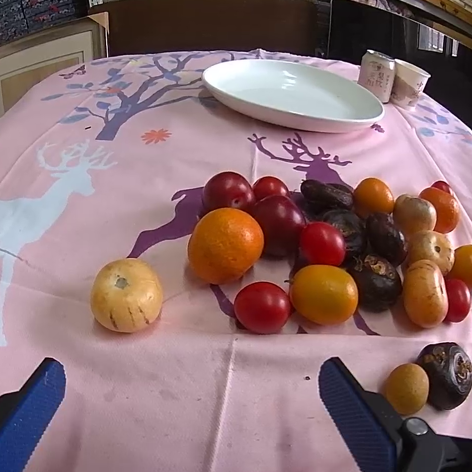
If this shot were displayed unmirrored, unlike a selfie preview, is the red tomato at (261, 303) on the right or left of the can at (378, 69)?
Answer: Left
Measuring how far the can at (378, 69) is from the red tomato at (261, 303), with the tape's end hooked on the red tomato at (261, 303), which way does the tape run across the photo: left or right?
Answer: Right
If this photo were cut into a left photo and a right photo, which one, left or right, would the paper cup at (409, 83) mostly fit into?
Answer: Right
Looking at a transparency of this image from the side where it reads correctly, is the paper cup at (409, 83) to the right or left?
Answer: Right
